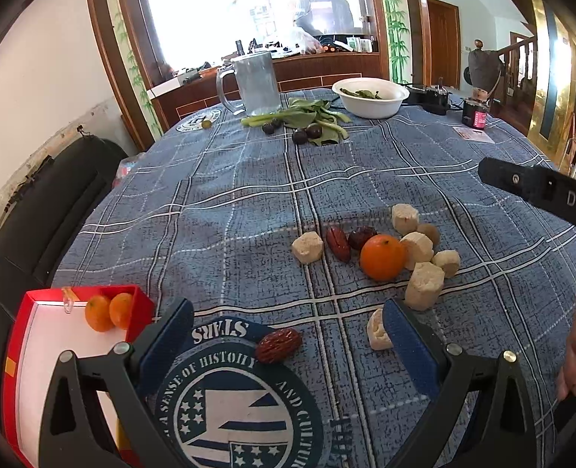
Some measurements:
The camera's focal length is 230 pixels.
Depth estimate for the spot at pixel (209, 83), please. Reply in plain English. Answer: Somewhere near 89.8 centimetres.
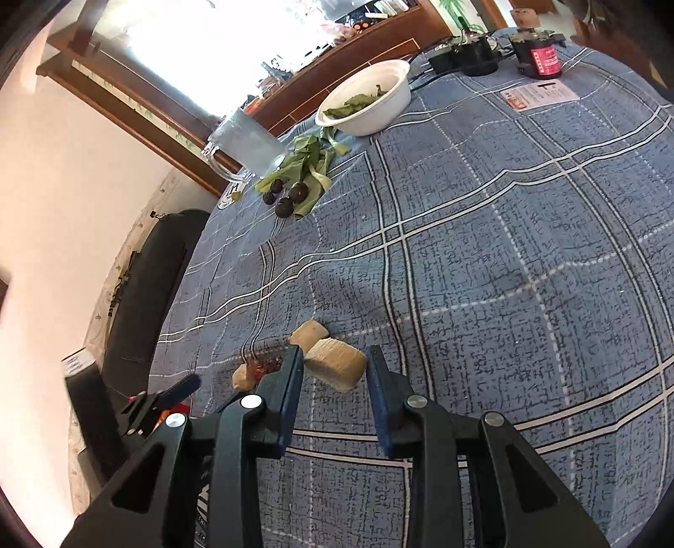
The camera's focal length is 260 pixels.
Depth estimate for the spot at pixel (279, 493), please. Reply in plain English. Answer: Somewhere near 14.2 centimetres.
